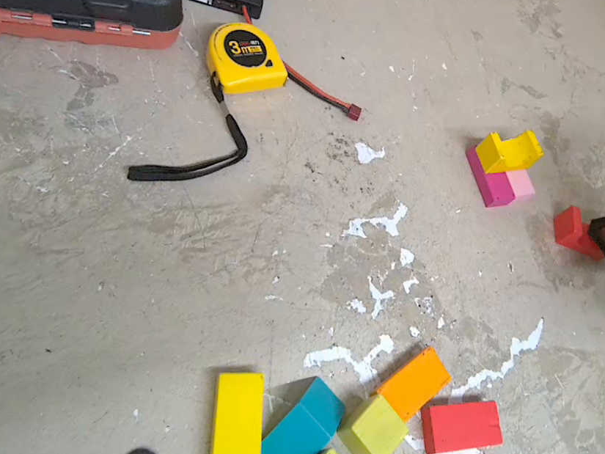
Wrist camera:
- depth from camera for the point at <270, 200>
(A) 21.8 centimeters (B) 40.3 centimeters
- (B)
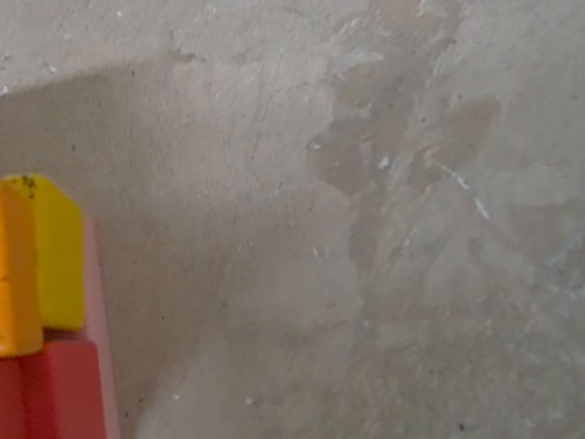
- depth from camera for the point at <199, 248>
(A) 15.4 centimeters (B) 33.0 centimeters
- (A)
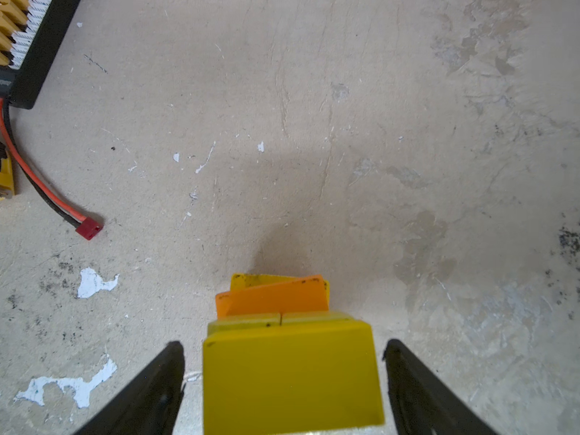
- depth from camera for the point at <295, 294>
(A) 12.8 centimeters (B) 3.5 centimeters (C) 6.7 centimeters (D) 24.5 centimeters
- (A)
